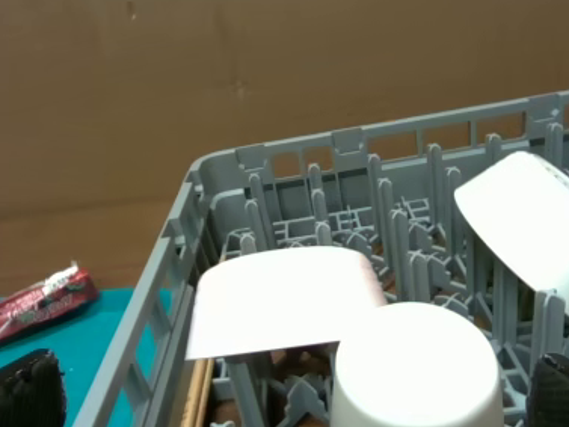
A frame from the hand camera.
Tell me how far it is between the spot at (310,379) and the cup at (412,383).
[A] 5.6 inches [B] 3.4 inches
[A] 5.6 inches

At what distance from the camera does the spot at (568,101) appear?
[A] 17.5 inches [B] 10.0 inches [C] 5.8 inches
[A] 17.5 inches

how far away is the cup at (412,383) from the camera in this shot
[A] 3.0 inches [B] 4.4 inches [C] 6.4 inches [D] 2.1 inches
[C] 6.4 inches

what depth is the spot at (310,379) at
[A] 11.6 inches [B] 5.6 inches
[A] 11.6 inches

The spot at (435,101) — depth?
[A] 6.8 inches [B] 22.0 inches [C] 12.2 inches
[B] 22.0 inches

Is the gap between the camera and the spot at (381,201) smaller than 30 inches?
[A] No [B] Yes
[B] Yes

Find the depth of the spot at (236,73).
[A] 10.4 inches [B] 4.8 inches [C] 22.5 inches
[C] 22.5 inches

